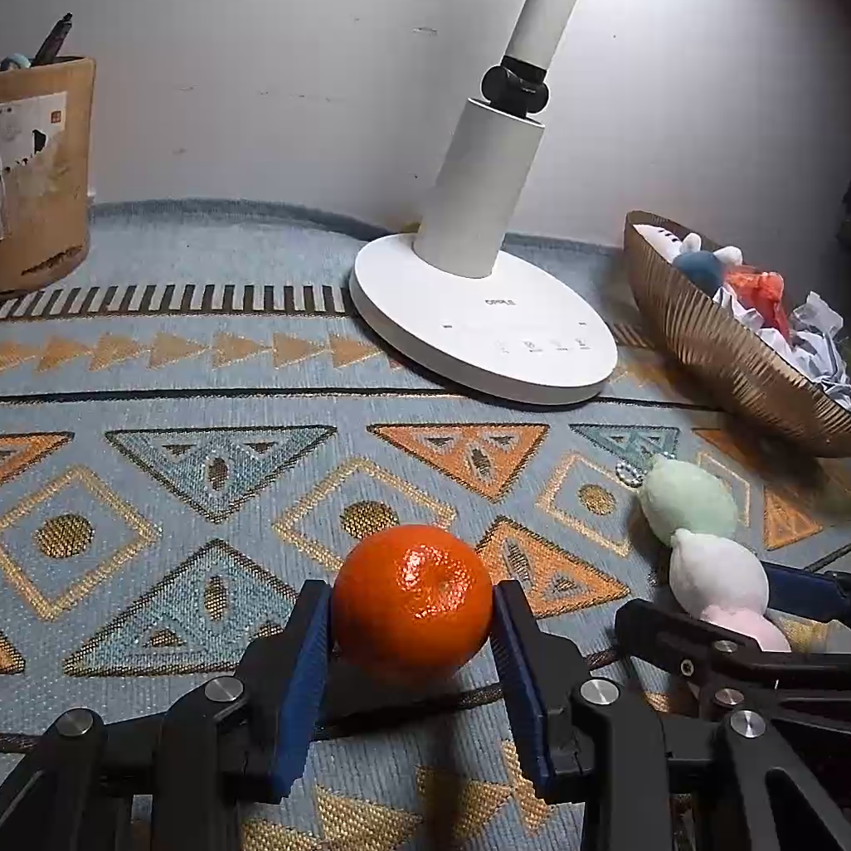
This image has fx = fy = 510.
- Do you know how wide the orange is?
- 3.5 centimeters
